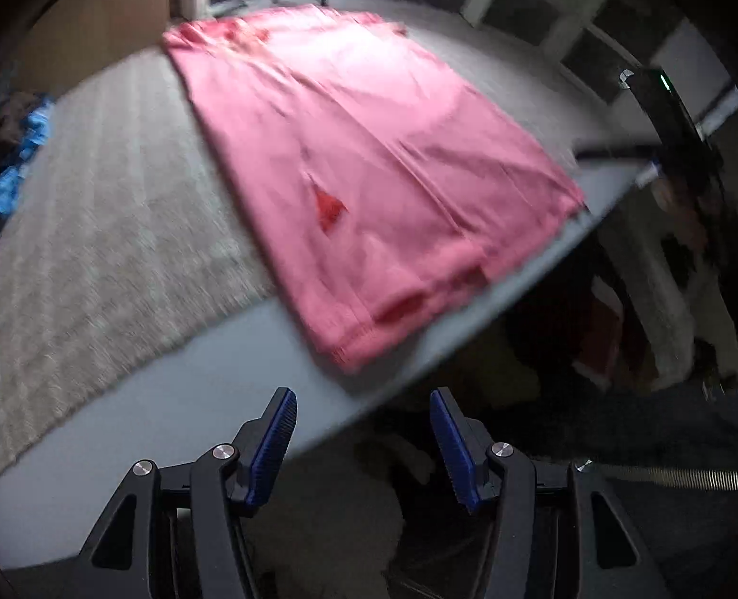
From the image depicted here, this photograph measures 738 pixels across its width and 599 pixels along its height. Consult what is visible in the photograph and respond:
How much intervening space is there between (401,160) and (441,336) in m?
0.131

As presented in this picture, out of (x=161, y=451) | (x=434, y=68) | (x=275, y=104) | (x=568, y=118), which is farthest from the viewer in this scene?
(x=568, y=118)

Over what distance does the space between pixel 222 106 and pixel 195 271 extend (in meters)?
0.155

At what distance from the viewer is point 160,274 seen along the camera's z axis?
5.28 inches

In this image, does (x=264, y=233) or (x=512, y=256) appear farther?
(x=512, y=256)

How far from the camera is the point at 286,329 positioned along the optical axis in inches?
5.79

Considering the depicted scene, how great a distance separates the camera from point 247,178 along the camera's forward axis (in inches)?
6.40

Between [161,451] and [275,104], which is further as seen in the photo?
[275,104]

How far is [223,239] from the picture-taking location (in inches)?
6.05

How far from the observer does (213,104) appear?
0.184 meters

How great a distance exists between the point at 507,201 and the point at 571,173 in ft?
0.598

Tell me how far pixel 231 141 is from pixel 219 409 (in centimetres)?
17.3

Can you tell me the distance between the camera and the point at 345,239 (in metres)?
0.166

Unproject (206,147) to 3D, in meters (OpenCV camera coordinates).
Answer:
(-0.121, -0.115, 0.173)

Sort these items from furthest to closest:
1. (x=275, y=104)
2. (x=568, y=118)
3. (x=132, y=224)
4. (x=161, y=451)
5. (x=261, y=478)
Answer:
(x=568, y=118) > (x=275, y=104) > (x=132, y=224) > (x=161, y=451) > (x=261, y=478)

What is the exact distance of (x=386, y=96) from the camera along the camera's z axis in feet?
0.764

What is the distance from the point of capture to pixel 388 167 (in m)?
0.196

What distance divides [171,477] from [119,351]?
10.2cm

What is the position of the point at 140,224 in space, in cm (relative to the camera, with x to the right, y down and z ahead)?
(-14.4, -4.9, 13.9)

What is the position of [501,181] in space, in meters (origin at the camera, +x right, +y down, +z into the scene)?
(0.115, -0.103, 0.222)

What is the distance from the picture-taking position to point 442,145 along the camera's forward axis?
0.217 metres

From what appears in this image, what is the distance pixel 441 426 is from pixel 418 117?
0.816 feet

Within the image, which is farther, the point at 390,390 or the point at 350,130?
the point at 350,130
